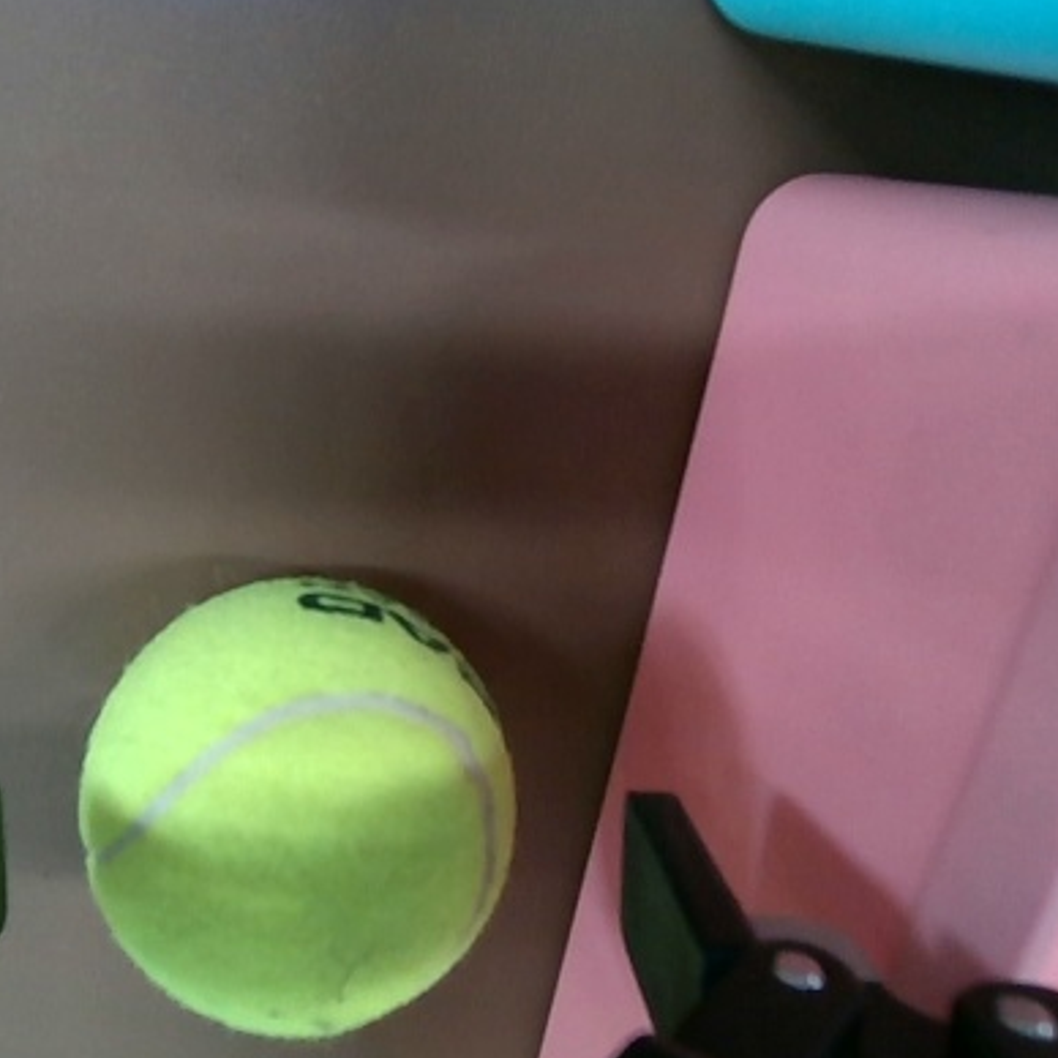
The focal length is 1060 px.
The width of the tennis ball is 61 millimeters.
